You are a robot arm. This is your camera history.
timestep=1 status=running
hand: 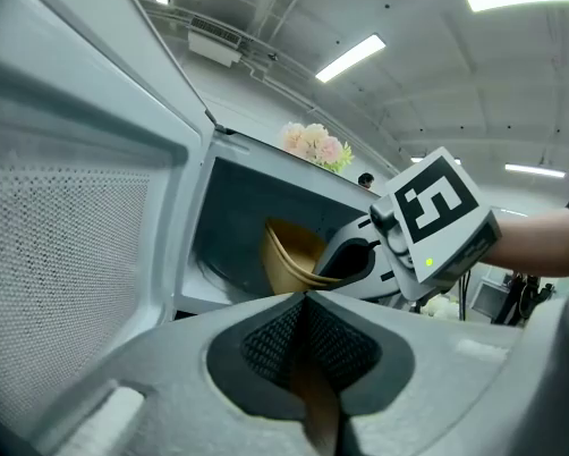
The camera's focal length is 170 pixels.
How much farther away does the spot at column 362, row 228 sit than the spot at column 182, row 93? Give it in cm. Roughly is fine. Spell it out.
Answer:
ten centimetres
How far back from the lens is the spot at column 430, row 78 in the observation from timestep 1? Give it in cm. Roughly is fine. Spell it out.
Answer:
one hundred fifty-seven centimetres
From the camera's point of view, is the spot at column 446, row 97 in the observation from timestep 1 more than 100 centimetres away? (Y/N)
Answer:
Y
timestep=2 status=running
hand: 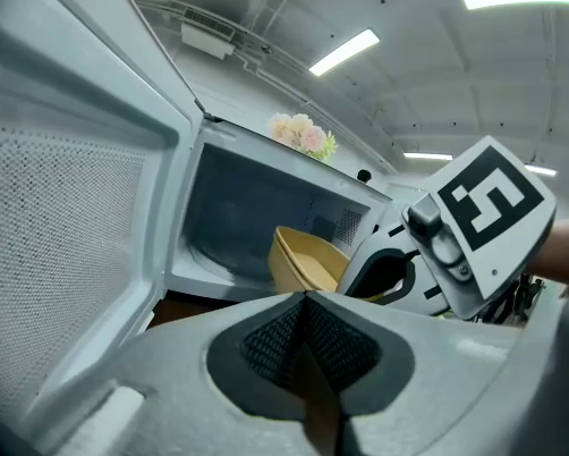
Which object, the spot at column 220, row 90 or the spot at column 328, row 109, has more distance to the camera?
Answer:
the spot at column 328, row 109
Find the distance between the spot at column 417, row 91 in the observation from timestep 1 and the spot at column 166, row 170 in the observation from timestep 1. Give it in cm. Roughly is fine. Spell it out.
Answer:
three hundred ninety-nine centimetres
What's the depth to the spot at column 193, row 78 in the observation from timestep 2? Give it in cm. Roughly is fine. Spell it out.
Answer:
two hundred twenty-five centimetres
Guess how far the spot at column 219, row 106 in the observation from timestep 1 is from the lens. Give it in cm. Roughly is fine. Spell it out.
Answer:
two hundred sixty-three centimetres
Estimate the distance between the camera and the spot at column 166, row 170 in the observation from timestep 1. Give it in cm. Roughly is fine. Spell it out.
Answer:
twelve centimetres
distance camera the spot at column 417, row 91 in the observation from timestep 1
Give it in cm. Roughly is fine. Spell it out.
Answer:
one hundred ninety-nine centimetres
